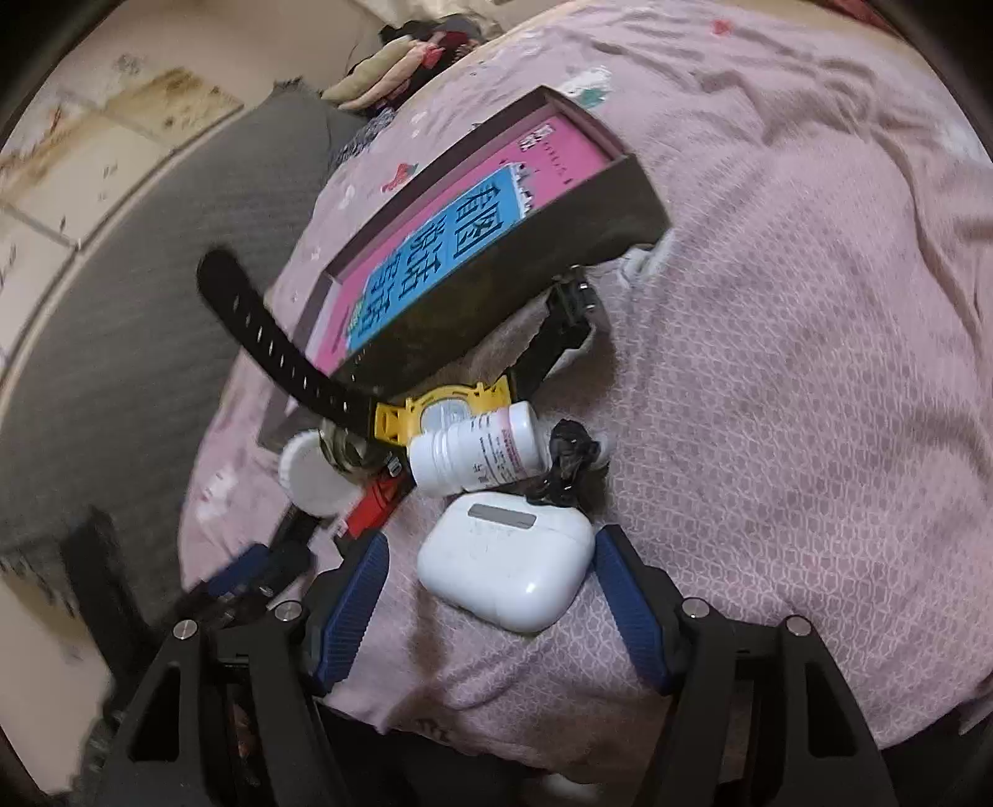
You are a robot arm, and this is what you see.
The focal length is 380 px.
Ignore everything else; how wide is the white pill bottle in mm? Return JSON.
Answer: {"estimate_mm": 25}
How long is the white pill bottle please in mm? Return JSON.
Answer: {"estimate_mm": 48}
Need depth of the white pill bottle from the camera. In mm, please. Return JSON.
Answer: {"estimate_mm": 128}
